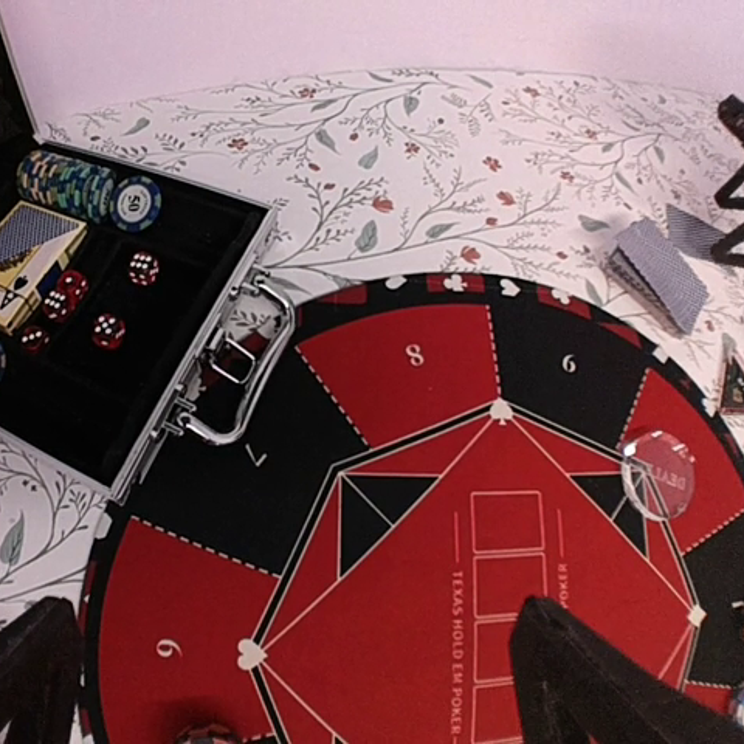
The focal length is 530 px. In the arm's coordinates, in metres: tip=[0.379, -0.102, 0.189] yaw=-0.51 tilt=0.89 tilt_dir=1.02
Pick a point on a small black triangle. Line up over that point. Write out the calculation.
Small black triangle: at (394, 496)
Where the gripper would land: (280, 612)
Gap right in the image ≈ 0.062 m
Gap up in the image ≈ 0.062 m
Image right, in the arm's axes = (cos(yaw), sin(yaw)) = (cos(-0.51), sin(-0.51)) = (0.873, -0.488)
Image up, in the arm's axes = (-sin(yaw), cos(yaw)) = (0.488, 0.873)
Move = gap right × image right + gap up × image up = 0.062 × (0.873, -0.488) + 0.062 × (0.488, 0.873) = (0.084, 0.024) m
New position = tip + move = (0.379, -0.102) + (0.084, 0.024) = (0.463, -0.078) m
Length of the move = √(0.084² + 0.024²) = 0.087 m
Lined up already (within 0.02 m)? 0.087 ≥ 0.02, so no
